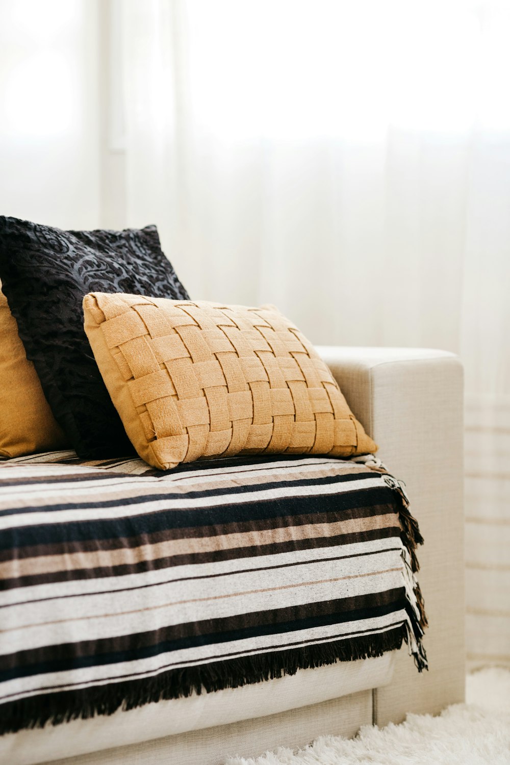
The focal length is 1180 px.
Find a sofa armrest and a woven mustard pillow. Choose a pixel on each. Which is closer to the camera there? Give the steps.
Sofa armrest: at (434, 492), depth ≈ 196.4 cm
Woven mustard pillow: at (217, 382), depth ≈ 174.0 cm
Compare the depths: 174.0 < 196.4
Answer: woven mustard pillow
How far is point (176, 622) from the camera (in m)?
1.546
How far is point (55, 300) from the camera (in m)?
1.855
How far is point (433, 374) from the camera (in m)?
1.973
